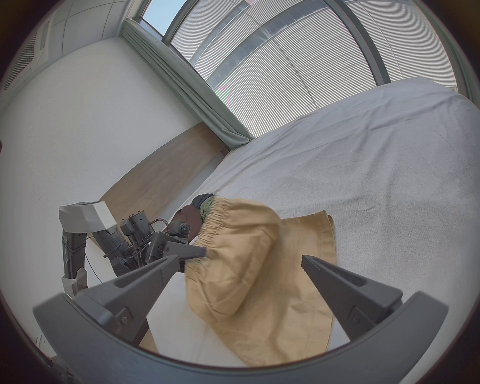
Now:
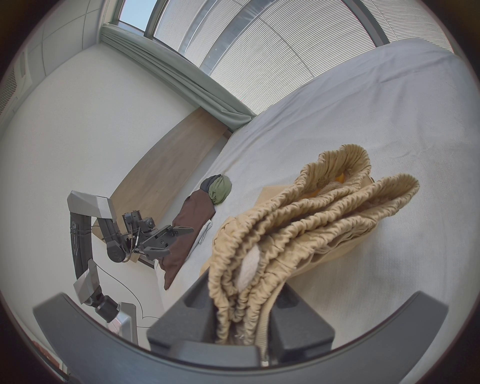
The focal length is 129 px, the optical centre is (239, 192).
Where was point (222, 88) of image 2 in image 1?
[226, 108]
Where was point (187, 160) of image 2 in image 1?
[183, 171]
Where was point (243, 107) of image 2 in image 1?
[243, 128]
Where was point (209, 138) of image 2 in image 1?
[206, 153]
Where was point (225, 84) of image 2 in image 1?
[229, 104]
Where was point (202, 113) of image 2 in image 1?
[204, 128]
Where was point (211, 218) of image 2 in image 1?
[198, 235]
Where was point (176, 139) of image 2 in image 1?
[175, 150]
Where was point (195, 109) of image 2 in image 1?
[197, 123]
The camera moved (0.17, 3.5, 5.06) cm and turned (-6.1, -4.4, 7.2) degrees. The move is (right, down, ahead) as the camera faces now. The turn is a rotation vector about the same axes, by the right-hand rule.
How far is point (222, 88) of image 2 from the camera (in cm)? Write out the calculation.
Same point in image 1: (226, 108)
Lens distortion: too large to triangulate
Depth by eye: about 96.5 cm
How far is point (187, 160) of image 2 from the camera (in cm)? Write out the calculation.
Same point in image 1: (183, 171)
Lens distortion: small
Corrected for the turn = (183, 171) rotated by (6.1, 4.4, -7.2) degrees = (190, 164)
Shift in y = 164 - 160 = 4 px, too small to triangulate
Depth by eye: about 102.9 cm
